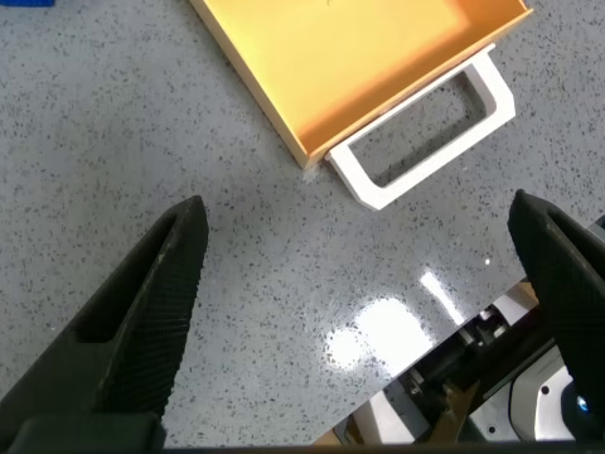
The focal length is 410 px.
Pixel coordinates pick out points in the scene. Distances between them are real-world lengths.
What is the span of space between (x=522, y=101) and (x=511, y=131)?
29mm

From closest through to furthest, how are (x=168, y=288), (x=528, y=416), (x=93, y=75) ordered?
(x=168, y=288), (x=93, y=75), (x=528, y=416)

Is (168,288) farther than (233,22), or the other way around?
(233,22)

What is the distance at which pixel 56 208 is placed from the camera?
31.8 centimetres

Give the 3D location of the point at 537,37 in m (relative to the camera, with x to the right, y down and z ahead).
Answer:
(0.207, -0.167, 0.343)

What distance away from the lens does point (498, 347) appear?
460mm

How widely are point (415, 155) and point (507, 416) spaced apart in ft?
0.853

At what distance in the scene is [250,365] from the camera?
32.0cm

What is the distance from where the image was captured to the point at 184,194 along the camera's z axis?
0.324 m

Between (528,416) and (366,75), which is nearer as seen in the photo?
(366,75)

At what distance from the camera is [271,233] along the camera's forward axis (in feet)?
1.067

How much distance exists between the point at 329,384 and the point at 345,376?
1.4cm

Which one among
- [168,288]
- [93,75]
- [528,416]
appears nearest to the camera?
[168,288]

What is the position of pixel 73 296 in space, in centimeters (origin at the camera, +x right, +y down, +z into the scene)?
(-17.2, 5.3, 31.6)

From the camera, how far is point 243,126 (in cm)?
32.8

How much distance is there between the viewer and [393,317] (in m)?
0.326

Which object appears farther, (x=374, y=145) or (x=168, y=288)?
(x=374, y=145)

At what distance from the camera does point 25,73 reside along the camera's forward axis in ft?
1.057

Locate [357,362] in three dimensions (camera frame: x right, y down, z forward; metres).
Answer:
(0.044, 0.108, 0.324)

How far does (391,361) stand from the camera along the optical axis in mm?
325

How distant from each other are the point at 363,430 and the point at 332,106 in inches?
30.56

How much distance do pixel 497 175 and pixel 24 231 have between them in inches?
14.86

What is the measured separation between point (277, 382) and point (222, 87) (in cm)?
23.7
